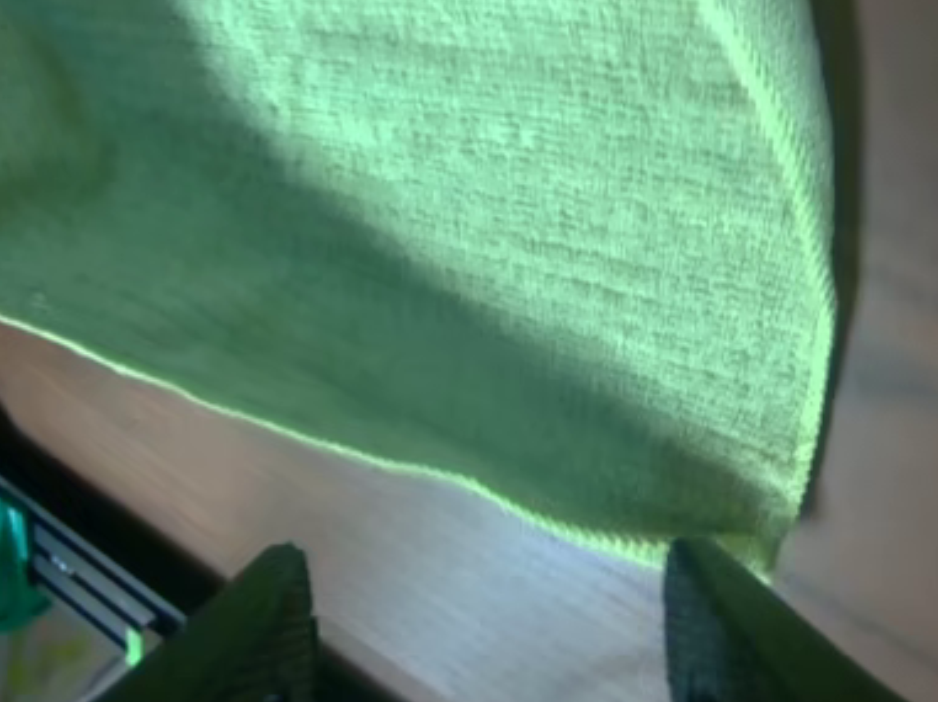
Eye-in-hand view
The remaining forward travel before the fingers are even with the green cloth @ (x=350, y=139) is 14cm.
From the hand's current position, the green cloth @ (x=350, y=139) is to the left.
